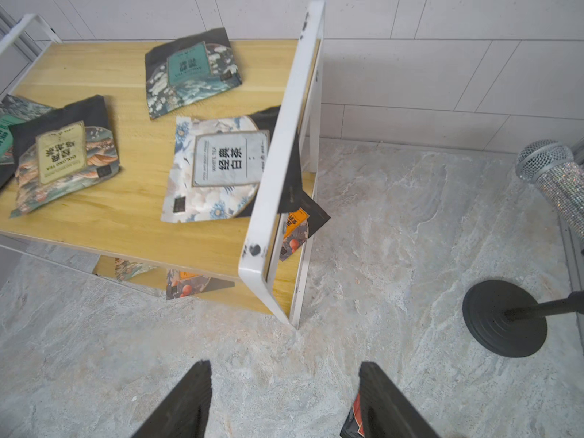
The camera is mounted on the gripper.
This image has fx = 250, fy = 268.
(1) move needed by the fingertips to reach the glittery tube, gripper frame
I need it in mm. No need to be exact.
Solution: 308mm to the right / 12mm up / 214mm forward
